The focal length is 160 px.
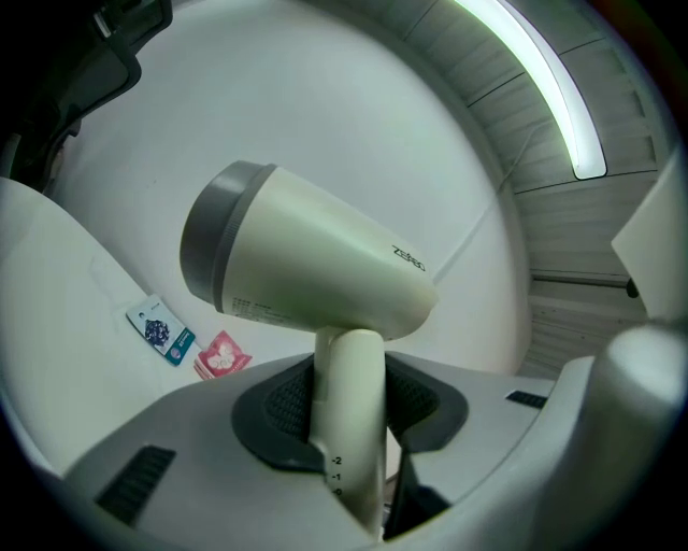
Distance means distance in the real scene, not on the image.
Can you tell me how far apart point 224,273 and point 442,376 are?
115mm

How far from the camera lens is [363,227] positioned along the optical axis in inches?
3.55

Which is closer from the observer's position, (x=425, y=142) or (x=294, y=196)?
(x=294, y=196)

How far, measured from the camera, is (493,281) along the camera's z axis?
0.658 m

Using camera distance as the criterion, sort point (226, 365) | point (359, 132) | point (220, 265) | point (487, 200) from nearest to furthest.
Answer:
1. point (220, 265)
2. point (226, 365)
3. point (359, 132)
4. point (487, 200)

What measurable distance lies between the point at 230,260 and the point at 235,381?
5.6 centimetres

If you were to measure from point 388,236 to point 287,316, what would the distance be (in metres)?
0.077

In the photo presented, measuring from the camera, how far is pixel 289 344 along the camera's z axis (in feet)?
1.218

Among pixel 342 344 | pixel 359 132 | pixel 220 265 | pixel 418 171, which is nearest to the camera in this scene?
pixel 220 265

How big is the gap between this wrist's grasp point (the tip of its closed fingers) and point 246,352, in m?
0.364

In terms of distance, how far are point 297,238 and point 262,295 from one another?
3.3 cm

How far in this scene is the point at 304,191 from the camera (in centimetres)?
8.0

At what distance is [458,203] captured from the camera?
546 millimetres

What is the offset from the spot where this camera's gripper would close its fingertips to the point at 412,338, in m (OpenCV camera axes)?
(0.214, 0.163, 0.380)

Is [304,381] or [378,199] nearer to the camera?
[304,381]

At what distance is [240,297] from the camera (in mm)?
74

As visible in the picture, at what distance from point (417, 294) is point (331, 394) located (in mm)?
77

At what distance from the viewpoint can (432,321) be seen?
20.31 inches

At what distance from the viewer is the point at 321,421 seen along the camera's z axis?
6.8 cm

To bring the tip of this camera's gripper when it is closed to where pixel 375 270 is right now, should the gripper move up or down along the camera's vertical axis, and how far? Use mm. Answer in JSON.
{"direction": "up", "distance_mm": 55}

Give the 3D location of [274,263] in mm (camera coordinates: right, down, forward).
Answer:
(-32, -4, 70)

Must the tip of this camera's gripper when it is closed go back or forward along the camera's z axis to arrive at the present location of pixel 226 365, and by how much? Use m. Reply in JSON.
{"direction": "forward", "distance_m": 0.190}

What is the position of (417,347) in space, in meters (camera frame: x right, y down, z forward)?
(0.249, 0.254, 0.499)

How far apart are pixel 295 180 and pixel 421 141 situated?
685mm

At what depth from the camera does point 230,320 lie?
1.066 feet

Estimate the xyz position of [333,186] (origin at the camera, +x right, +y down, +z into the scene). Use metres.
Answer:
(-0.029, -0.224, 0.392)

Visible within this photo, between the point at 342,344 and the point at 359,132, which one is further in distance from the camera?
the point at 359,132
